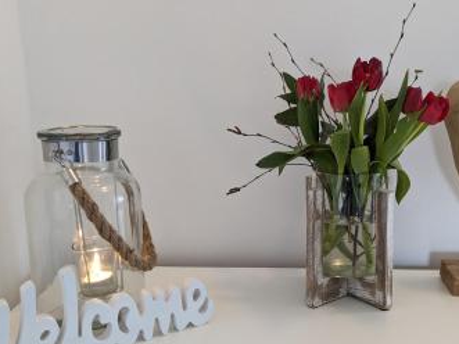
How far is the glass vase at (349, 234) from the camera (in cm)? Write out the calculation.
Edge pixels: (377, 174), (377, 308)
True size ≈ 20.6 cm
Size in the image = 308 - 174 = 134 px
Focal length ≈ 530 px
Distance from the camera = focal length · true size / size in the image = 530 · 20.6 / 134 = 81.5 cm
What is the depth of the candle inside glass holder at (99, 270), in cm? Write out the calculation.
Edge pixels: (99, 249), (99, 297)
True size ≈ 7.3 cm
Size in the image = 297 - 249 = 48 px
Distance from the camera = focal length · true size / size in the image = 530 · 7.3 / 48 = 80.6 cm
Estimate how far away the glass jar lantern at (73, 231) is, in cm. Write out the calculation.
Edge pixels: (46, 128), (60, 317)
True size ≈ 29.1 cm
Size in the image = √((60 - 46)² + (317 - 128)²) = 190 px
Distance from the camera = focal length · true size / size in the image = 530 · 29.1 / 190 = 81.2 cm
